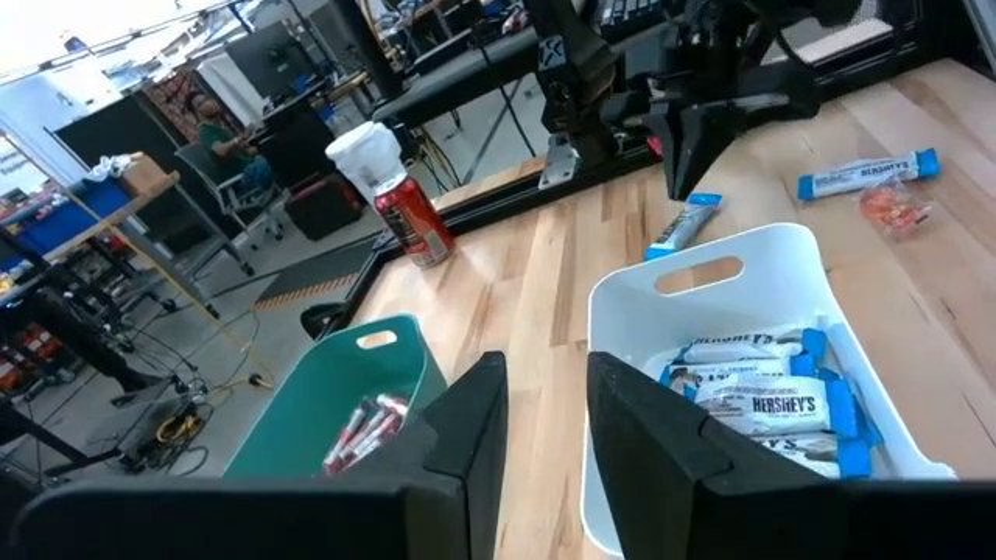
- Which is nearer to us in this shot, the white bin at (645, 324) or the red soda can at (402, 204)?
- the white bin
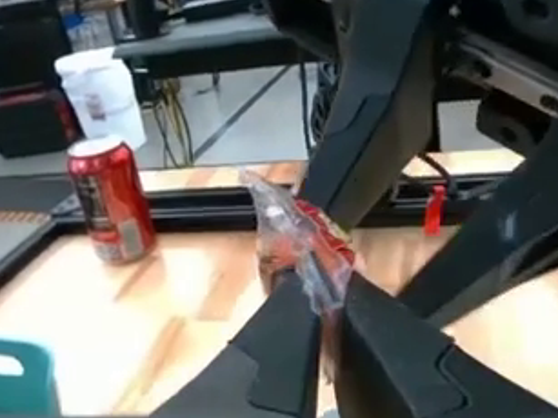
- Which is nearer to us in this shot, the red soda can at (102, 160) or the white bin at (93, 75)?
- the red soda can
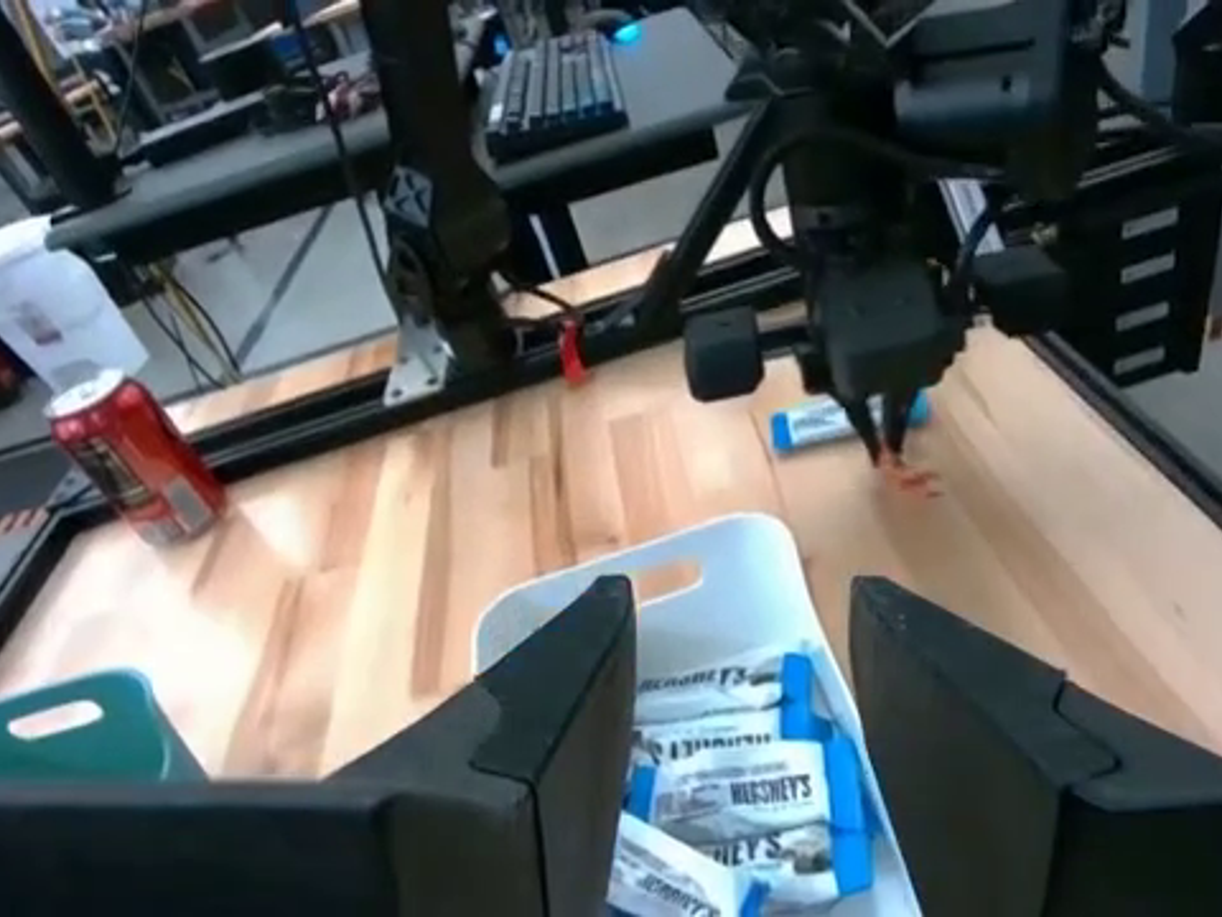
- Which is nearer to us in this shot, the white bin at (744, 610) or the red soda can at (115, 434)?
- the white bin
